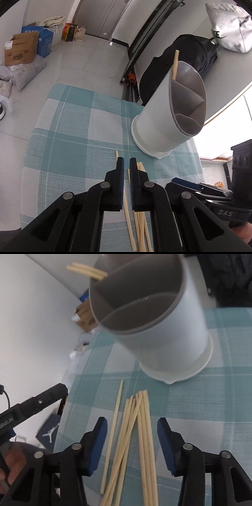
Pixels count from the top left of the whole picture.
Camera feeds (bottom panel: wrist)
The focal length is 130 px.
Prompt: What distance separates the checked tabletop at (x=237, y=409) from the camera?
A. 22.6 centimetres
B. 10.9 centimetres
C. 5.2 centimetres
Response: B. 10.9 centimetres

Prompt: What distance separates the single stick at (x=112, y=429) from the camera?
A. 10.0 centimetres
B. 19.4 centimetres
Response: B. 19.4 centimetres

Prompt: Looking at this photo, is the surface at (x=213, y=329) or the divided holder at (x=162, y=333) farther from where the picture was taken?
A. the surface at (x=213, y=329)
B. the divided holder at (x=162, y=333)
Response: A. the surface at (x=213, y=329)

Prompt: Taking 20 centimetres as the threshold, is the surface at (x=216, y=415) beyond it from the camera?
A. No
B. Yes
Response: A. No

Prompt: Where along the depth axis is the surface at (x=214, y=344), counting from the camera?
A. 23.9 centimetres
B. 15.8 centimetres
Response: B. 15.8 centimetres

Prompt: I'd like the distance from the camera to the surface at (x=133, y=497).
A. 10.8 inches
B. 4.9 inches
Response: B. 4.9 inches

